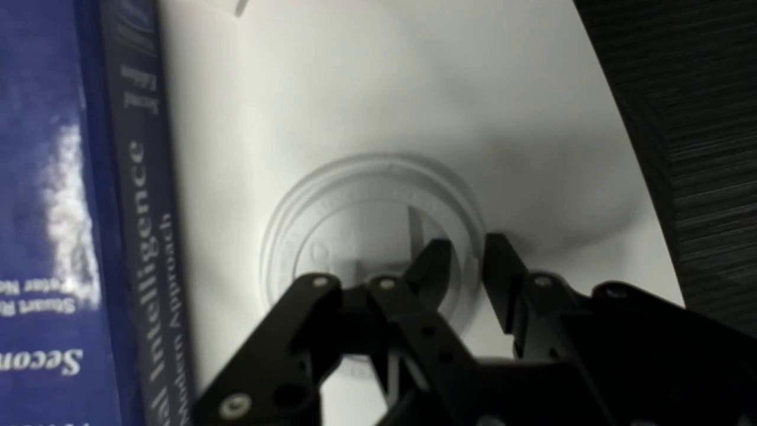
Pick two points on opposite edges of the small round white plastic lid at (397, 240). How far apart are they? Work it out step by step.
Physical size ≈ 8.2 cm
Endpoints: (269, 224), (482, 251)
Size in the image = √((482 − 269)² + (251 − 224)²) = 215 px
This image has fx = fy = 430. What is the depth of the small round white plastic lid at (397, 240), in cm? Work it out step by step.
Depth = focal length × physical size / size in the image = 430 × 8.2 / 215 = 16.4 cm
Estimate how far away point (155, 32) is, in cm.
14.8
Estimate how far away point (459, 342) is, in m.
0.093
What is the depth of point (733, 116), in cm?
93.0
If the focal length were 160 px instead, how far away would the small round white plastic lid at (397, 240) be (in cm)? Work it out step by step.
Depth = focal length × physical size / size in the image = 160 × 8.2 / 215 = 6.1 cm
